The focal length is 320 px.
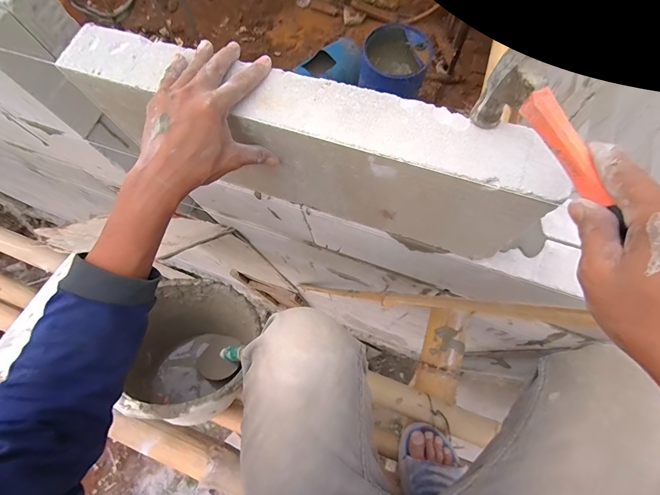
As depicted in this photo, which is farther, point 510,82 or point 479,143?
point 479,143

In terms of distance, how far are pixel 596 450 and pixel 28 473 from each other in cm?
50.7

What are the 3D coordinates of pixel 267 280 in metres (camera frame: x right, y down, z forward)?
(-0.334, 0.179, 1.698)

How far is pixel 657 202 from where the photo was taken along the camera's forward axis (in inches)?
7.14

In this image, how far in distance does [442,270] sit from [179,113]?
0.478 m

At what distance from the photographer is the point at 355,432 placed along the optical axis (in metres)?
0.343

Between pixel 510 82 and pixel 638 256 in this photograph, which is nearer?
pixel 638 256

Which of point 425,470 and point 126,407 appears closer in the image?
point 126,407

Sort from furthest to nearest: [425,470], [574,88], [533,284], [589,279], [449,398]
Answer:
[574,88], [449,398], [425,470], [533,284], [589,279]

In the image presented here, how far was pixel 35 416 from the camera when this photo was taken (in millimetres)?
261

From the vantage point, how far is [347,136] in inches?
12.93

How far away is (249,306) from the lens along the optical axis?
0.636 meters

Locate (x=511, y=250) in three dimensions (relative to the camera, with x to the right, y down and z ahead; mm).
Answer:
(278, 4, 485)

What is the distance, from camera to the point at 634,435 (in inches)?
12.23

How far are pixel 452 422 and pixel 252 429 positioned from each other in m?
0.478

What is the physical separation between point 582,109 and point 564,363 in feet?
6.729

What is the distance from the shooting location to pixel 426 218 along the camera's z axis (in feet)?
1.349

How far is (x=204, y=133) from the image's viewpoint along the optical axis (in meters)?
0.312

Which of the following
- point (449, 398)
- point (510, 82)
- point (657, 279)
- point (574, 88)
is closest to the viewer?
point (657, 279)

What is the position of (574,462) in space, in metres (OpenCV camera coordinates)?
(0.250, 0.221, 0.324)

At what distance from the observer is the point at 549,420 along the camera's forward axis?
0.356m

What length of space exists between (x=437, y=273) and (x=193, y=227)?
1.981 feet

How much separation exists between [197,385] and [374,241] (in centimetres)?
50.8
